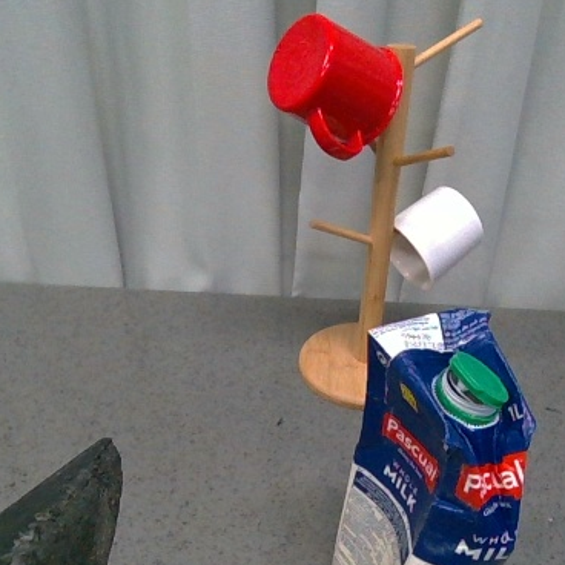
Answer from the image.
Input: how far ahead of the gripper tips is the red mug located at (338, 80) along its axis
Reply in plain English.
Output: Moving straight along its axis, the tool tip reaches the level of the red mug located at (338, 80) after 350 millimeters.
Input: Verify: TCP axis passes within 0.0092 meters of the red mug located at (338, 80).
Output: No
